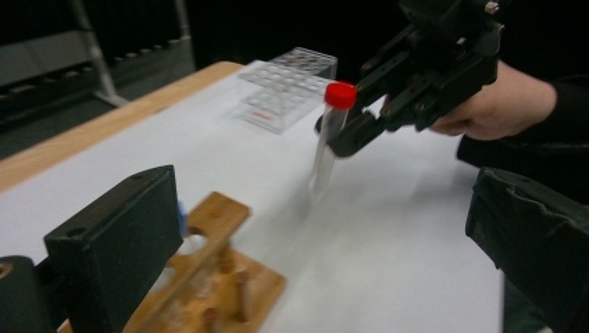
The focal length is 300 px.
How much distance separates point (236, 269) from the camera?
261 mm

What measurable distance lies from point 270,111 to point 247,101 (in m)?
0.040

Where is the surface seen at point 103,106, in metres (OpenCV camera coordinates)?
(-1.074, -0.344, 1.685)

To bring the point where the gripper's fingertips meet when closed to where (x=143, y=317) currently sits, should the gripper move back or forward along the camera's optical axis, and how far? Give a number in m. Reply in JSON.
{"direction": "forward", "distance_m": 0.046}

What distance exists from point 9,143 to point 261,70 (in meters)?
1.581

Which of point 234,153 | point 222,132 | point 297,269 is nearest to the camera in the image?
point 297,269

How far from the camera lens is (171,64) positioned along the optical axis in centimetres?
219.1

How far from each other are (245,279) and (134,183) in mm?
137

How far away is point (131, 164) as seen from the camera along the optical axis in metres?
0.383

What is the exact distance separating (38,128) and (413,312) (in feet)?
6.175

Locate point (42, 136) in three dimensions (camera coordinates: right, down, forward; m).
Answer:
(-1.215, -0.148, 1.441)

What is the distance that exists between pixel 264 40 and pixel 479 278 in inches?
44.78

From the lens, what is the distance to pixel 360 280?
0.274 m

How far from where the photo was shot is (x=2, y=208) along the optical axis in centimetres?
31.9

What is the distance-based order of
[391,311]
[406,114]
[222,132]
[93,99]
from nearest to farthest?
[406,114], [391,311], [222,132], [93,99]

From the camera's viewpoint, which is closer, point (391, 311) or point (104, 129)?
point (391, 311)

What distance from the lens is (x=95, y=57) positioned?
5.061 feet

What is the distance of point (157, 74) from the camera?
2054mm

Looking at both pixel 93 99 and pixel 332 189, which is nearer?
pixel 332 189

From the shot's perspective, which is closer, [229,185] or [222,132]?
[229,185]

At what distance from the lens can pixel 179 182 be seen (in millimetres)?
362

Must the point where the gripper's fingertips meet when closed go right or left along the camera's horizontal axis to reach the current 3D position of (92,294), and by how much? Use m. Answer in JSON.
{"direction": "left", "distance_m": 0.049}

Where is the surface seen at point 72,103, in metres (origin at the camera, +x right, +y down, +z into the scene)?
(-1.255, -0.362, 1.695)

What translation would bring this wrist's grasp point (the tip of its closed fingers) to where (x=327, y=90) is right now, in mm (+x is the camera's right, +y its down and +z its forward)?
(12, -59, 90)

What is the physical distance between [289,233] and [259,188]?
76 millimetres

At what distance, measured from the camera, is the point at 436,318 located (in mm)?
250

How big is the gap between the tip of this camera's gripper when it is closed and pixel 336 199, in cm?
24.4
